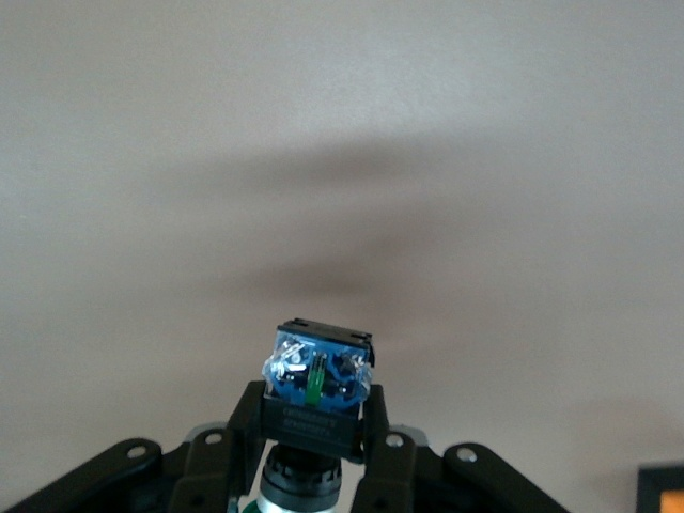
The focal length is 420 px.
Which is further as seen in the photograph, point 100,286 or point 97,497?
point 100,286

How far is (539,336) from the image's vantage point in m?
0.348

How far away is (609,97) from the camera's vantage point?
0.956ft

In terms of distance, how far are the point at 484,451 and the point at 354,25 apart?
0.911 feet

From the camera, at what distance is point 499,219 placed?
320mm

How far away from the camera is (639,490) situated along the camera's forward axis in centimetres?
38.7

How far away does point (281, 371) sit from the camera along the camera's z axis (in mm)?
142

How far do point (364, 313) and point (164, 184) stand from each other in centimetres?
19.2

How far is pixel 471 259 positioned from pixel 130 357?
0.309 meters

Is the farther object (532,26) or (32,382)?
(32,382)

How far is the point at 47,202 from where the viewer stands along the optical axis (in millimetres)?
331

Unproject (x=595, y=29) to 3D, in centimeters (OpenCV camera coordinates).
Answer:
(17.1, -15.6, 27.9)

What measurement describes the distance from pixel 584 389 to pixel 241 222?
1.076ft

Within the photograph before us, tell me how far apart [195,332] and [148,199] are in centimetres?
12.0

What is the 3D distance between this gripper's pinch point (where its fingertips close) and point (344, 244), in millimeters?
182

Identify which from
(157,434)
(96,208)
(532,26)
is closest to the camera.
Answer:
(532,26)

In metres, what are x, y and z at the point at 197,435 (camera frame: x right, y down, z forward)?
(-0.043, 0.052, 0.121)

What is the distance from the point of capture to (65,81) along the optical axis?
303 mm

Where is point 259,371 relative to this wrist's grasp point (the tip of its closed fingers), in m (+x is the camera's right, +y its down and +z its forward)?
(-0.066, 0.041, 0.205)

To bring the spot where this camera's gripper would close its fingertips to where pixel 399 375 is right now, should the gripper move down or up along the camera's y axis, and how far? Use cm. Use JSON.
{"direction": "down", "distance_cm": 4.4}

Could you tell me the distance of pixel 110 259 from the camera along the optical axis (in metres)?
0.343

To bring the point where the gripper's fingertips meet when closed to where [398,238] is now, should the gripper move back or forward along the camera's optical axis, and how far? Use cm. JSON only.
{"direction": "forward", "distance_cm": 16.4}

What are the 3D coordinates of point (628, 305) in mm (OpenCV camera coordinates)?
(233, 39, 336)

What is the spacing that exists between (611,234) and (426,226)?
0.144 m

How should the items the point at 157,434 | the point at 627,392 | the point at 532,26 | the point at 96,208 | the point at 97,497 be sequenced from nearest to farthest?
the point at 97,497
the point at 532,26
the point at 96,208
the point at 627,392
the point at 157,434

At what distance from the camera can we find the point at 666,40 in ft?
0.917

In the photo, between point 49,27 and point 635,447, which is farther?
point 635,447
